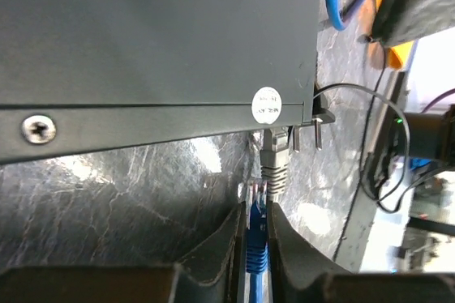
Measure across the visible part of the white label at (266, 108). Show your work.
Actual span ~ 1.3 cm
Edges: (266, 87), (266, 123)
Apparent span = 123 - 87 = 36 px
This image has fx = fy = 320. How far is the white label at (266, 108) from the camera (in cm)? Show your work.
Depth = focal length * actual span / apparent span = 320 * 1.3 / 36 = 11.6 cm
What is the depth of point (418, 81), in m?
0.65
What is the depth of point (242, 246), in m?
0.12
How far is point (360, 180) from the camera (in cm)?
36.0
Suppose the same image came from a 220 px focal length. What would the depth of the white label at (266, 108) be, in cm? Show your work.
Depth = focal length * actual span / apparent span = 220 * 1.3 / 36 = 7.9 cm
